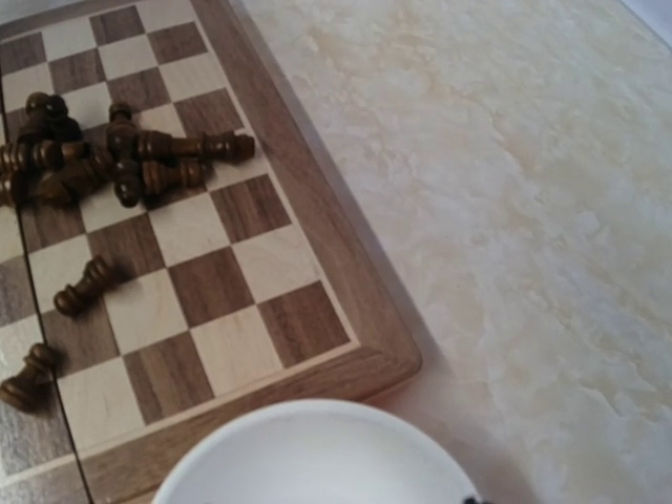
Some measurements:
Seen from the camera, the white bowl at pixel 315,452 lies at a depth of 18 centimetres.
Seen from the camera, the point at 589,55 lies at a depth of 37 centimetres.
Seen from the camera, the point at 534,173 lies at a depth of 31 centimetres.
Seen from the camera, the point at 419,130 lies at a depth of 31 centimetres.
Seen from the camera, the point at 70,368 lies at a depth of 20 centimetres.
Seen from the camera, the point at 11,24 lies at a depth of 29 centimetres.
